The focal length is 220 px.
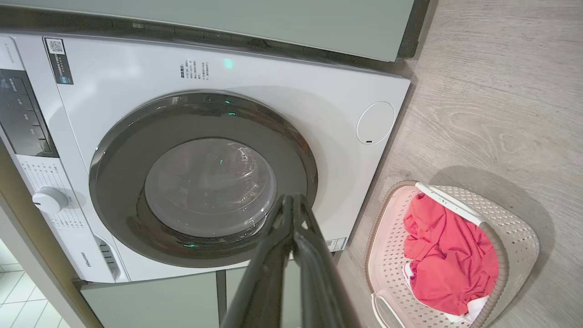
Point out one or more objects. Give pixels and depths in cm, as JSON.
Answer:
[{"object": "machine", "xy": [294, 164], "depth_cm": 52.3}]

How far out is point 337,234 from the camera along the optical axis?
76.0 cm

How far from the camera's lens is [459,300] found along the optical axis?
38.2 cm

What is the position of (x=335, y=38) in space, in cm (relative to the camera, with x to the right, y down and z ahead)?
(9.3, -25.2, 45.1)

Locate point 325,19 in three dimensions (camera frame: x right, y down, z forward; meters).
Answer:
(0.068, -0.277, 0.429)

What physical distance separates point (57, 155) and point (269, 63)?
0.443 meters

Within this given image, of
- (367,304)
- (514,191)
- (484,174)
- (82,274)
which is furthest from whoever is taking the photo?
(367,304)

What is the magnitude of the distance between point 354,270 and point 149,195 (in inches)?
28.74

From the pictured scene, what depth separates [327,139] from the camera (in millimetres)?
548

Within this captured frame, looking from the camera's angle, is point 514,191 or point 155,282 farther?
point 155,282

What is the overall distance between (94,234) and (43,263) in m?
0.183

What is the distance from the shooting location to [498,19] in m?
0.375

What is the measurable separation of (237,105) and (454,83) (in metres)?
0.449

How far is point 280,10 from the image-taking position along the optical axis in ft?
1.320

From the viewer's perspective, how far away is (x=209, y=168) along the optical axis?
523mm

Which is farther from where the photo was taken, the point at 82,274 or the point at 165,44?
the point at 82,274

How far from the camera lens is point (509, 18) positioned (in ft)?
1.176

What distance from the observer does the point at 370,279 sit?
0.503 meters
